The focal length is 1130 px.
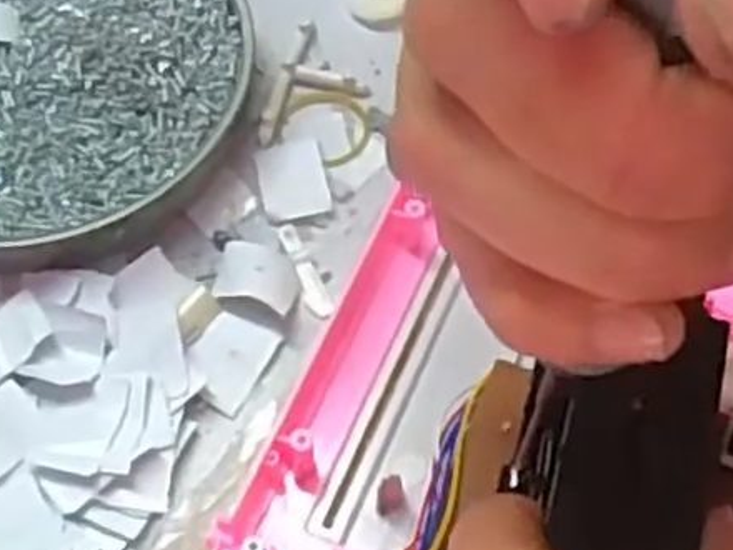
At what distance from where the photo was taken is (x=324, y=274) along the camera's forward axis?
0.330 metres

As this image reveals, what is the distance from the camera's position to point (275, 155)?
1.148ft

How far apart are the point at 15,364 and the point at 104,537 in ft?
0.179

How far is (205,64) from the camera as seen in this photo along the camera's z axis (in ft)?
1.158

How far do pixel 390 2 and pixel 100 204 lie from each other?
0.389 ft

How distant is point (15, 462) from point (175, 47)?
0.461ft

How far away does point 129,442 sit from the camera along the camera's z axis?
11.48 inches

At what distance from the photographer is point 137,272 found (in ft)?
1.043

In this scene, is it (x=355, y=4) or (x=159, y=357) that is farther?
(x=355, y=4)

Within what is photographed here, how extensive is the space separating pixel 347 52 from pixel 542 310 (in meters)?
0.238

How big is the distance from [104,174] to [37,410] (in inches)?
3.17

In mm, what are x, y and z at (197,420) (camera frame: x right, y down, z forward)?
(-46, 40, 307)

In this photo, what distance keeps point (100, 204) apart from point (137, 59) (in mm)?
52

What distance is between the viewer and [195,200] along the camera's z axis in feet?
1.124

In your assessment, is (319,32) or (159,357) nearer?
(159,357)

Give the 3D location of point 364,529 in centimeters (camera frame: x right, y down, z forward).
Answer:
(-0.1, 5.8, 26.0)

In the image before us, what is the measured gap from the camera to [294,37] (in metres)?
0.375

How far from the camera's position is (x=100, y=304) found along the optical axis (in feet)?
1.027

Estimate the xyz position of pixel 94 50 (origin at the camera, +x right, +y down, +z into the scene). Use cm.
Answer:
(-8.8, -7.3, 35.8)

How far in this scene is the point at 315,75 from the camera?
36.2 centimetres
